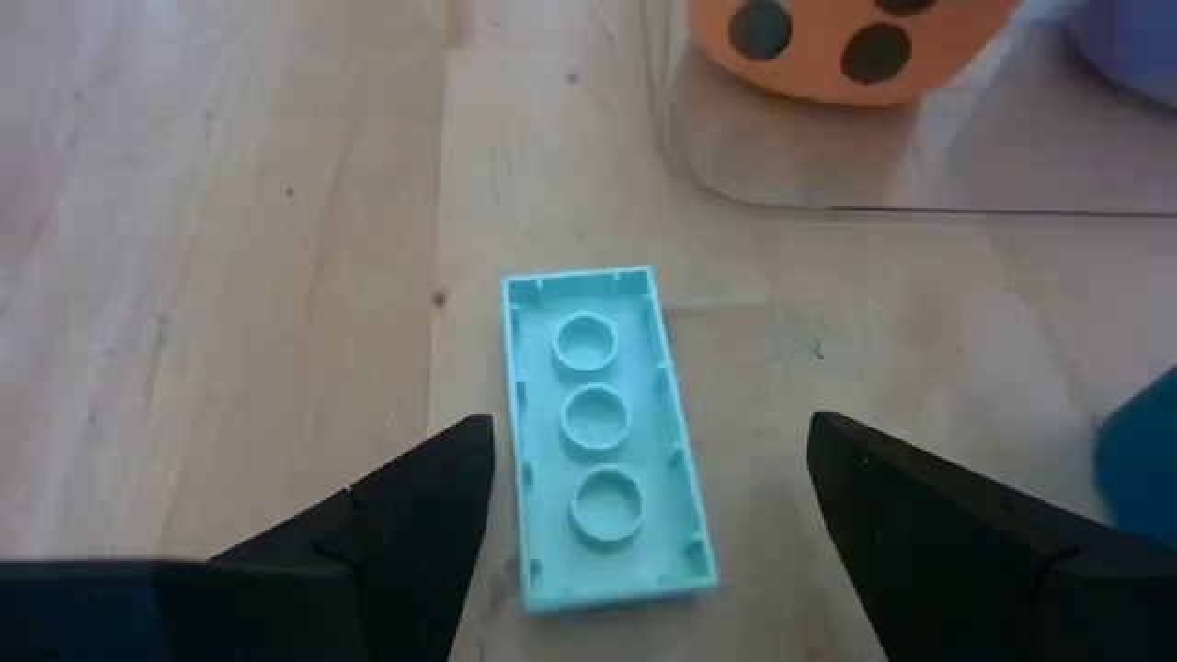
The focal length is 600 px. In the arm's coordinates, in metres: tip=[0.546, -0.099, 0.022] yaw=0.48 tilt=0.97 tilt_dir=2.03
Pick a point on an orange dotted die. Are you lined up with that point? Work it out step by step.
Orange dotted die: at (837, 37)
Going straight down, the gripper lands at: (649, 438)
Error right in the image ≈ 0.049 m
Error up in the image ≈ 0.098 m
Image right, in the arm's axes = (cos(yaw), sin(yaw)) = (cos(0.48), sin(0.48)) = (0.887, 0.462)
Image up, in the arm's axes = (-sin(yaw), cos(yaw)) = (-0.462, 0.887)
Move = error right * image right + error up * image up = 0.049 * (0.887, 0.462) + 0.098 * (-0.462, 0.887) = (-0.002, 0.110) m
New position = tip + move = (0.546, -0.099) + (-0.002, 0.110) = (0.544, 0.011) m
Distance to move = sqrt((-0.002)^2 + 0.110^2) = 0.110 m
Lined up (within 0.02 m)? 0.110 >= 0.02, so no
